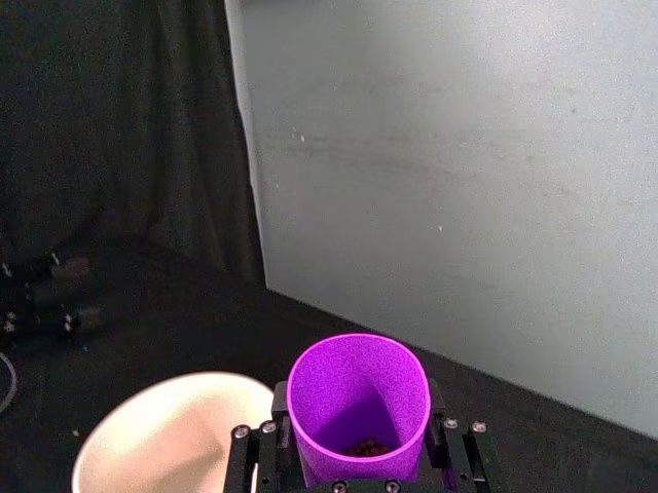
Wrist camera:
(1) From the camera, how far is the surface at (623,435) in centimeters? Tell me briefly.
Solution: Close to 35.3 cm.
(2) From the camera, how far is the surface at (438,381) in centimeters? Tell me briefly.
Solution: Close to 42.0 cm.
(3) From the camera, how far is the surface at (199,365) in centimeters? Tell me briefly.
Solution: Close to 46.4 cm.
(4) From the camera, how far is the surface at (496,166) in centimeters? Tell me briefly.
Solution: Close to 63.4 cm.
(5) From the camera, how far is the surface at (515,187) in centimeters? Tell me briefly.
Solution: Close to 62.6 cm.
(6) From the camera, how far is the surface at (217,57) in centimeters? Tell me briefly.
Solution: Close to 84.7 cm.
